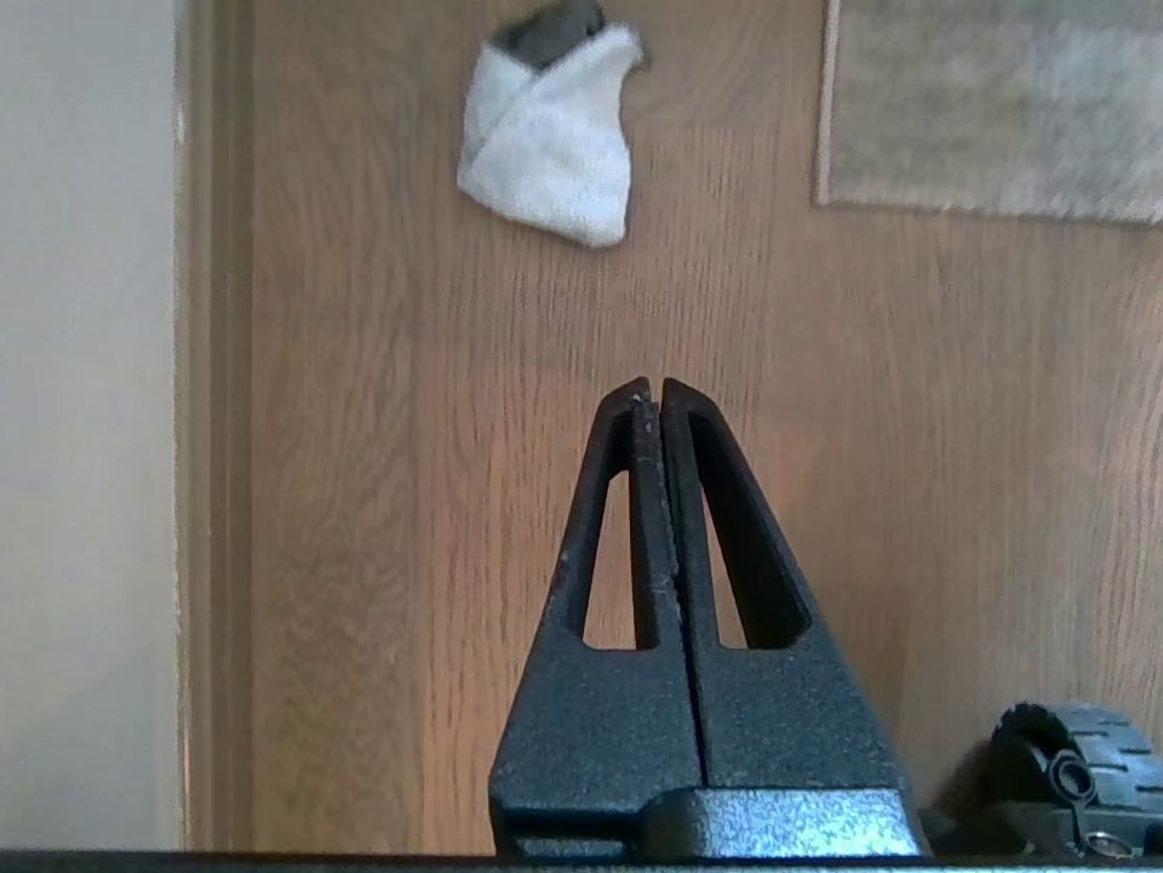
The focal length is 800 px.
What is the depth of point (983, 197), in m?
0.551
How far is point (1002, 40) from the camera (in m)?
0.535
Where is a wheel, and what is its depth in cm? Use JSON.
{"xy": [1042, 731], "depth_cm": 53.7}
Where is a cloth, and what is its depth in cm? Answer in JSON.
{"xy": [546, 153], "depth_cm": 51.3}
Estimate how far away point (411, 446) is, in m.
0.583
